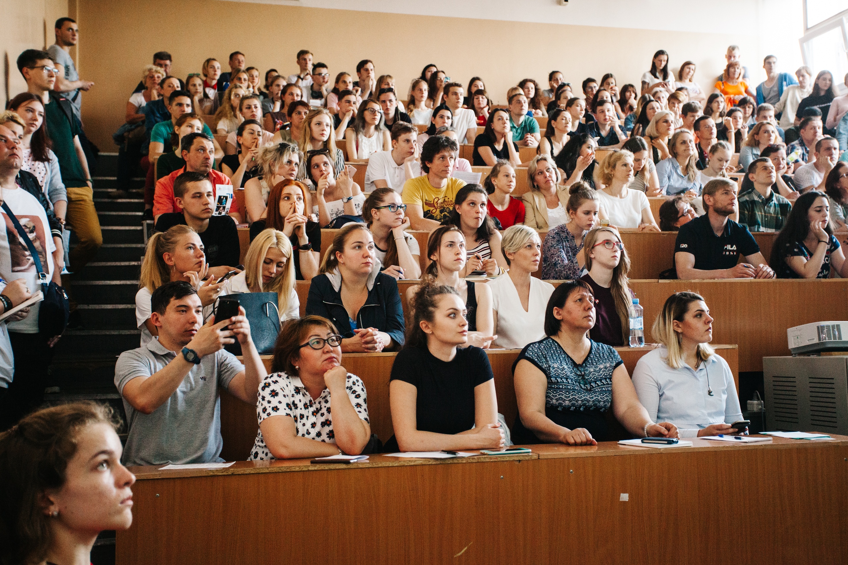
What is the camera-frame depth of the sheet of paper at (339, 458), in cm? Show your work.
Edge pixels: (312, 459), (368, 458)
Real size across the line of sight ≈ 15.3 cm
Size in the image = √((368 - 312)² + (459 - 458)²) = 56 px
Focal length ≈ 700 px
Distance = focal length · real size / size in the image = 700 · 15.3 / 56 = 191.2 cm
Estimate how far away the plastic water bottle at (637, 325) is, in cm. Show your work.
Edge pixels: (635, 298), (637, 346)
Real size across the line of sight ≈ 21.6 cm
Size in the image = √((637 - 635)² + (346 - 298)²) = 48 px
Distance = focal length · real size / size in the image = 700 · 21.6 / 48 = 315.0 cm
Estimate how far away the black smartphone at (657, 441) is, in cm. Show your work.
Edge pixels: (641, 439), (678, 441)
Real size across the line of sight ≈ 11.4 cm
Size in the image = √((678 - 641)² + (441 - 439)²) = 37 px
Distance = focal length · real size / size in the image = 700 · 11.4 / 37 = 215.7 cm
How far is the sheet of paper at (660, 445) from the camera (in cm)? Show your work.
Edge pixels: (617, 443), (692, 444)
Real size across the line of sight ≈ 22.5 cm
Size in the image = √((692 - 617)² + (444 - 443)²) = 75 px
Distance = focal length · real size / size in the image = 700 · 22.5 / 75 = 210.0 cm
